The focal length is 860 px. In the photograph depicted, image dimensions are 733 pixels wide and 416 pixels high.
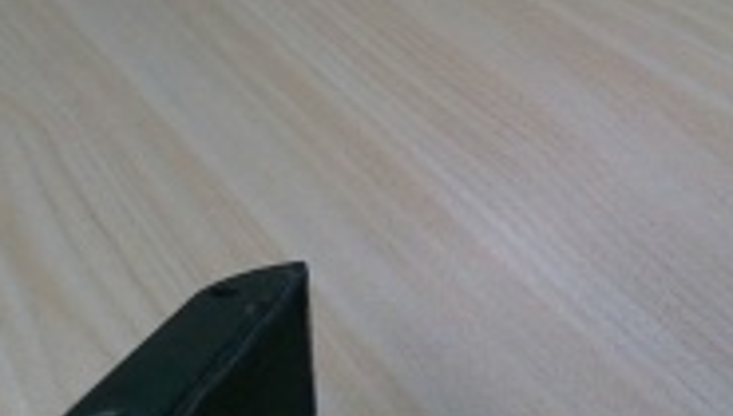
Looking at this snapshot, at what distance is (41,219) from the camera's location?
18.5cm

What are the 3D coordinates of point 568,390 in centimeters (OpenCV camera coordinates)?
(3.2, 2.9, 13.4)

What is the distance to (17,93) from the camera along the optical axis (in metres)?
0.213

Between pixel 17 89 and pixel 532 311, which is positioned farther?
pixel 17 89

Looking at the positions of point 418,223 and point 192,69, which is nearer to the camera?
point 418,223

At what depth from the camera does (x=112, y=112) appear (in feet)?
0.661

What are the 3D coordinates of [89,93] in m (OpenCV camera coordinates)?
(-0.060, -0.025, 0.207)

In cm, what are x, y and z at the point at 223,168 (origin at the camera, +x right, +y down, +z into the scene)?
(-2.8, -0.8, 18.3)

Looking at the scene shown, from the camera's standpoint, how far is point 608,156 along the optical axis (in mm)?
161

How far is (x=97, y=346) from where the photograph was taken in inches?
6.38

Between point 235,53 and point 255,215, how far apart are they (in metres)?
0.049

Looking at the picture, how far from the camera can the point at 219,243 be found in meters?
0.171

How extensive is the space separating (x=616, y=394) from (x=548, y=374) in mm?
11

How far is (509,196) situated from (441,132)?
22 mm

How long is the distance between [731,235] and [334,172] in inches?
3.05

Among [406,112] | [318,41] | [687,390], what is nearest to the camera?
[687,390]

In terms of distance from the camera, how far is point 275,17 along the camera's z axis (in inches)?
8.28

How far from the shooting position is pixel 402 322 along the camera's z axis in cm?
15.0

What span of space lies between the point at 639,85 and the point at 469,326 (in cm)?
6.5

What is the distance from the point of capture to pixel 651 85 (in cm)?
17.0

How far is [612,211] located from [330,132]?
61 millimetres

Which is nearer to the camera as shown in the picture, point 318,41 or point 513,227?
point 513,227

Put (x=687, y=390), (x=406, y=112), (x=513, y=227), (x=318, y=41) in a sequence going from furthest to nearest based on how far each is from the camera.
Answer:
(x=318, y=41), (x=406, y=112), (x=513, y=227), (x=687, y=390)
